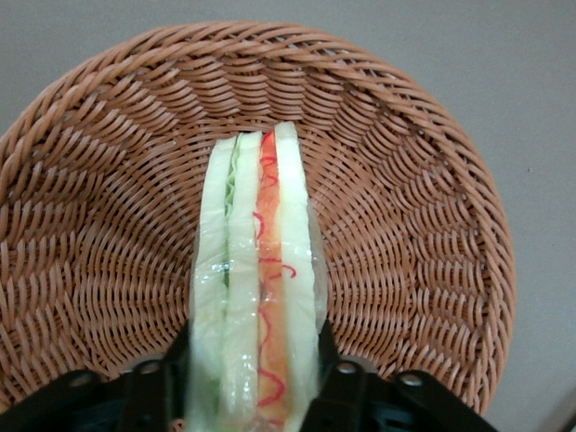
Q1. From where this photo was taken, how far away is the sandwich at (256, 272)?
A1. About 14.5 cm from the camera.

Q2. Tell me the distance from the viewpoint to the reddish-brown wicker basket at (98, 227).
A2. It's 21.9 cm away.

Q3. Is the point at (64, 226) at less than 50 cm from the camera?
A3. Yes.

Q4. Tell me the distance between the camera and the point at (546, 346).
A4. 26.2 cm or so.

